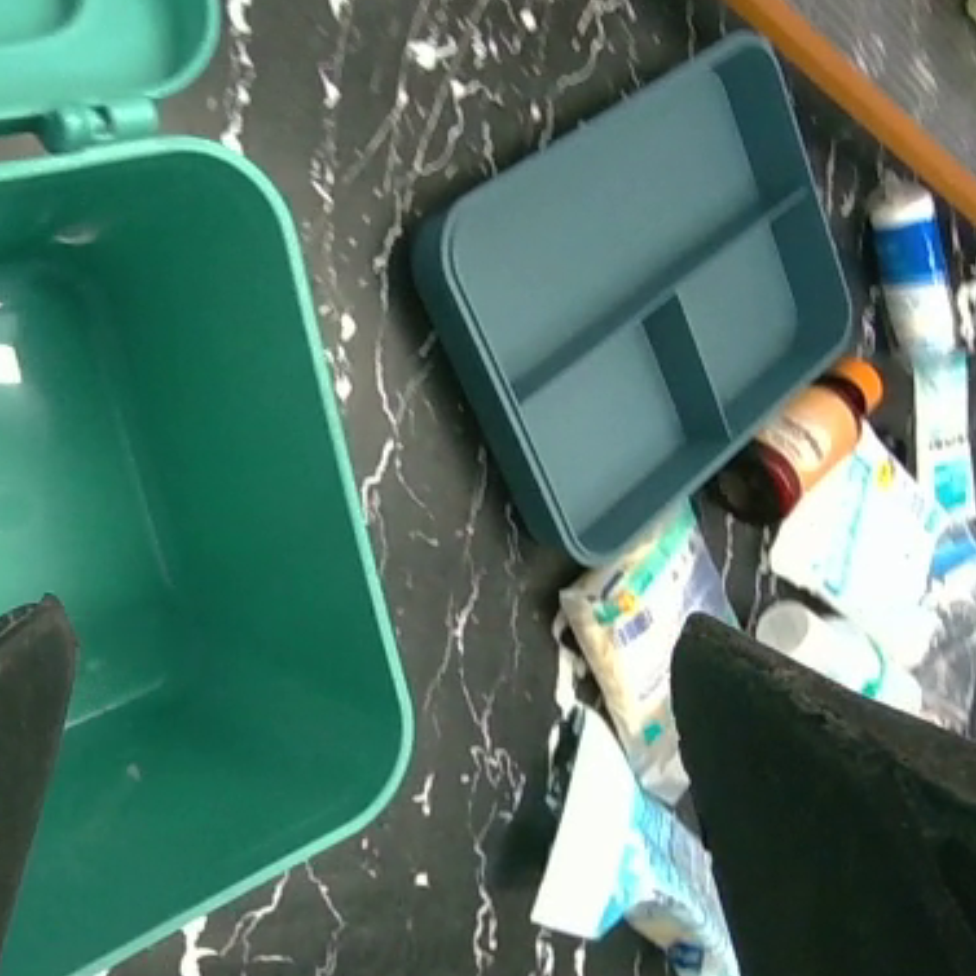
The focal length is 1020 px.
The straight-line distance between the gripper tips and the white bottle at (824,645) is 397 mm.
